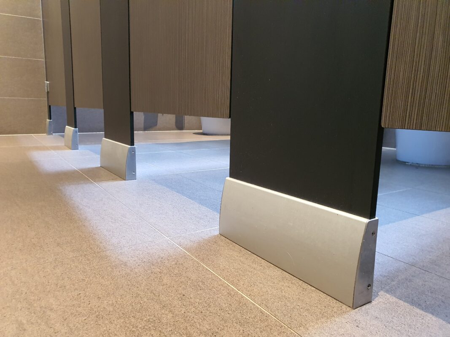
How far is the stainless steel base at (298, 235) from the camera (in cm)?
56.6
